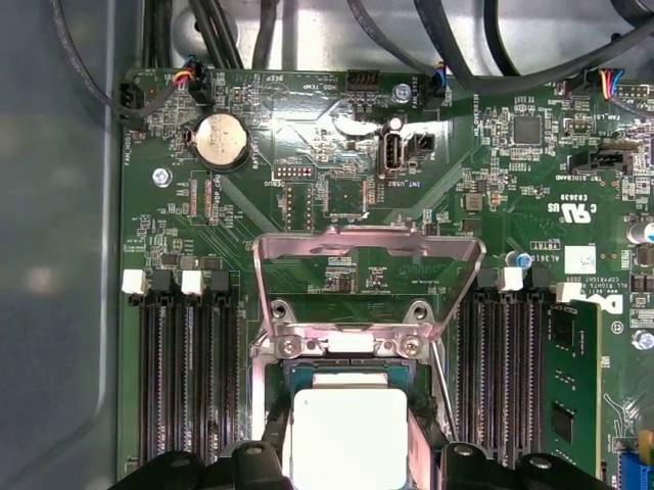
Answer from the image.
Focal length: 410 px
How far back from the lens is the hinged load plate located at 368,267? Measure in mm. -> 162 mm
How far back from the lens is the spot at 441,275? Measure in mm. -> 163 mm
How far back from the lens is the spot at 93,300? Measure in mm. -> 144 mm
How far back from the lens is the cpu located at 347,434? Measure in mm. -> 147 mm
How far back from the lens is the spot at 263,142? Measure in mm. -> 161 mm
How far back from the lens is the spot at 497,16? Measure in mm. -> 172 mm
